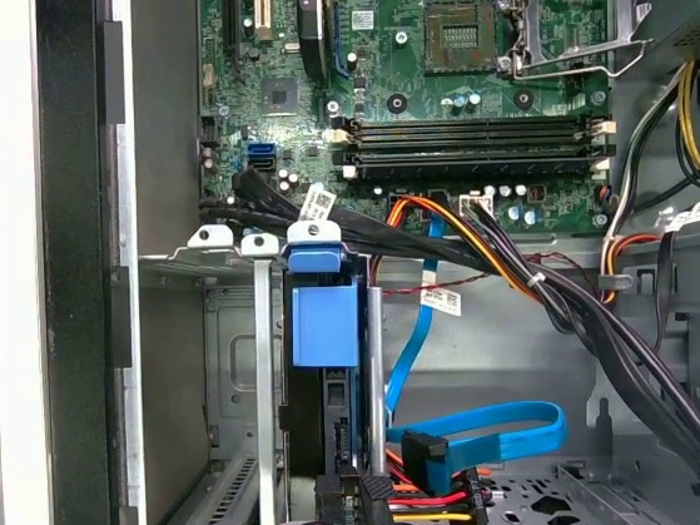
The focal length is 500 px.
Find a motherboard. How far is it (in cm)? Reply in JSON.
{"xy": [378, 100], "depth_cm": 30.0}
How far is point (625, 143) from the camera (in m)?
0.300
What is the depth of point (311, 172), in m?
0.302
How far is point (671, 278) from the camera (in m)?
0.232
